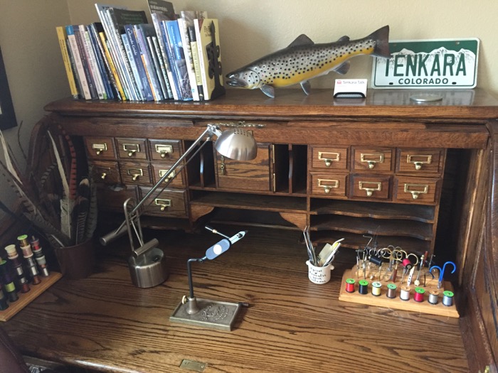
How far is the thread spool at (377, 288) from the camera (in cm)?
117.2
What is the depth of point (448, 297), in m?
1.12
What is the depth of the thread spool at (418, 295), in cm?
114.2
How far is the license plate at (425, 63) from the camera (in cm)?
137.0
